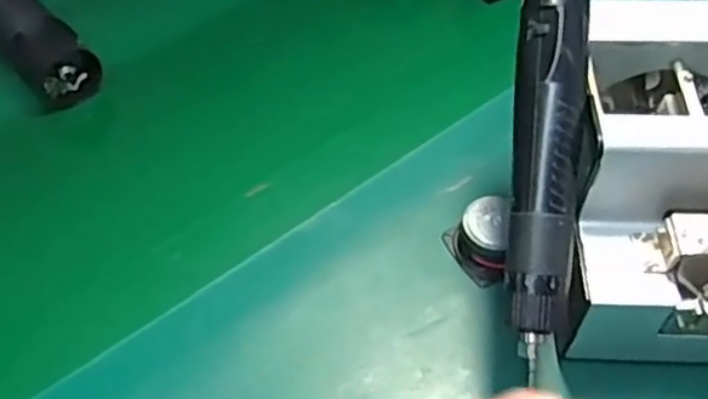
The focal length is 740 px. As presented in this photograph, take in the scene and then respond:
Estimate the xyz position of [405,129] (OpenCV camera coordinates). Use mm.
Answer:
(45, -63, 653)

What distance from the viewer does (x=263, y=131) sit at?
0.677 m

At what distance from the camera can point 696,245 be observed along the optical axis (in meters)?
0.406

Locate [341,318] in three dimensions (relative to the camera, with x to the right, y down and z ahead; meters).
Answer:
(-0.009, 0.081, 0.507)

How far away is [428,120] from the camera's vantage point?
0.644m

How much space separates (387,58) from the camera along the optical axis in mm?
681

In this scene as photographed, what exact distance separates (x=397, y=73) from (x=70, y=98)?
290 millimetres

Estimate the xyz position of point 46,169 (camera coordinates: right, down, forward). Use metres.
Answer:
(-0.290, -0.029, 0.686)

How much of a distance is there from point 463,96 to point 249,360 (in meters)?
0.295

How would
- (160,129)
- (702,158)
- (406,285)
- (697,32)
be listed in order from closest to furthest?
(702,158), (697,32), (406,285), (160,129)

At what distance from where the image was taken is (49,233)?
70.4 cm

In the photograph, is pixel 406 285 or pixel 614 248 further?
pixel 406 285

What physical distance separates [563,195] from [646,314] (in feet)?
0.304

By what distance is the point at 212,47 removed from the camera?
698 mm

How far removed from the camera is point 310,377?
484mm

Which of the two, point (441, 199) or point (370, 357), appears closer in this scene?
point (370, 357)

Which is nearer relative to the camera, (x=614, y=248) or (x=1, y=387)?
(x=614, y=248)

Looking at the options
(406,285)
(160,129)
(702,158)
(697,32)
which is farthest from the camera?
(160,129)

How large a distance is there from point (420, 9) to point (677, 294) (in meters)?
0.394

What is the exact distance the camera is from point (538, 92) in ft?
1.327

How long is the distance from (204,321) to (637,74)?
1.062 ft

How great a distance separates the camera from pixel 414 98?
0.656m

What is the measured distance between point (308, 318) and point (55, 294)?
332mm
